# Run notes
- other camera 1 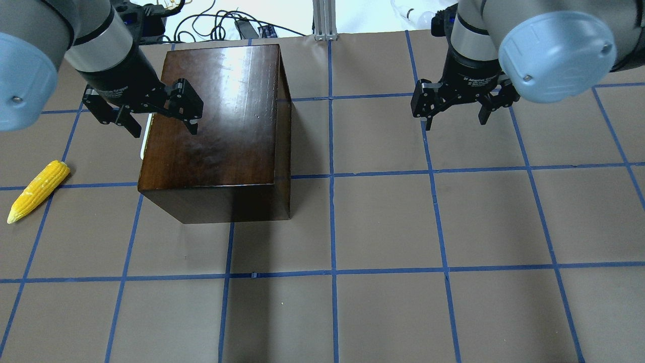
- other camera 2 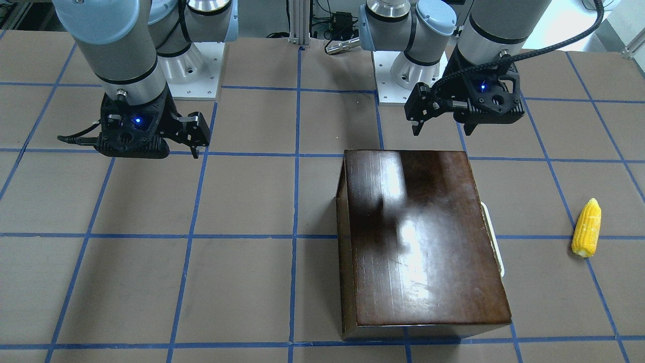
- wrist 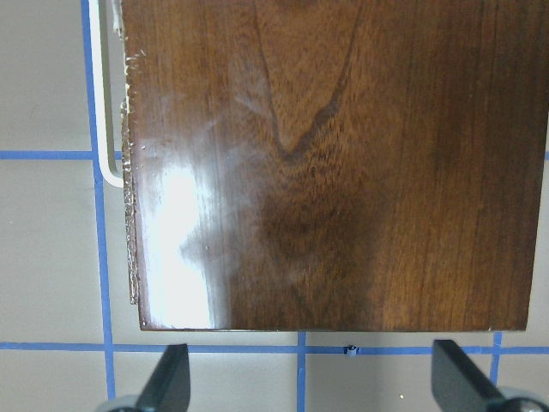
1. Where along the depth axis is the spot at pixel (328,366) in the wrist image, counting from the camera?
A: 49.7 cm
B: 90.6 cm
A
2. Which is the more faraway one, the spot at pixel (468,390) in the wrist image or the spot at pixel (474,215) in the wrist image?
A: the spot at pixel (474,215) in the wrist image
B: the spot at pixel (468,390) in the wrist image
A
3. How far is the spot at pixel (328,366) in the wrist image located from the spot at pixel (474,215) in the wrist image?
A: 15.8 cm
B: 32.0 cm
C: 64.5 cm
B
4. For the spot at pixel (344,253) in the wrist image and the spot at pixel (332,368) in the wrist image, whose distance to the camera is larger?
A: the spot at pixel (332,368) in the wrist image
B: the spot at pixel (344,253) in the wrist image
A
